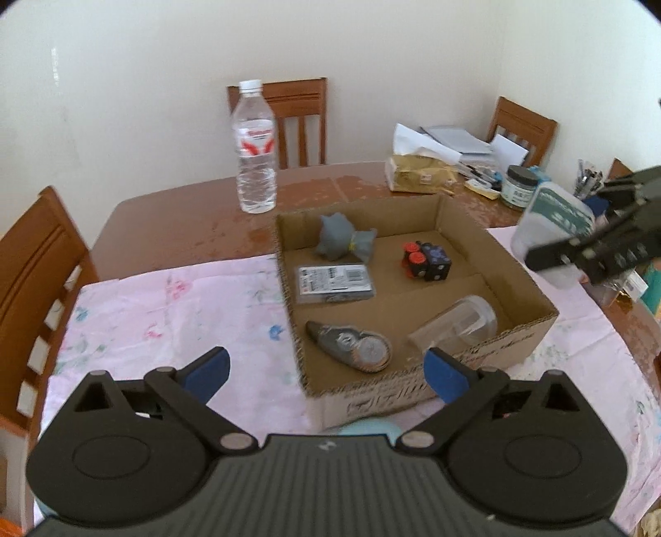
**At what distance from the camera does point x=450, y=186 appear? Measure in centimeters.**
approx. 55.3 centimetres

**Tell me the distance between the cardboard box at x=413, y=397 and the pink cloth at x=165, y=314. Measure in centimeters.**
approx. 28.9 centimetres

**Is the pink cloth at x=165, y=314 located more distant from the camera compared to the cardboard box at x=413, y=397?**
yes

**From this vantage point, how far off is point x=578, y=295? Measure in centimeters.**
approx. 35.9 centimetres

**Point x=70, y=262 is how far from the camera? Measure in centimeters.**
approx. 41.0 centimetres

